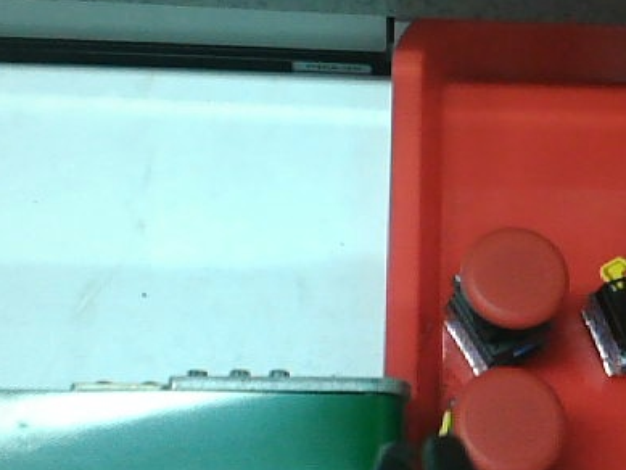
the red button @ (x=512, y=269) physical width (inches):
1.4
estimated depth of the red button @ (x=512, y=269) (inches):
10.8
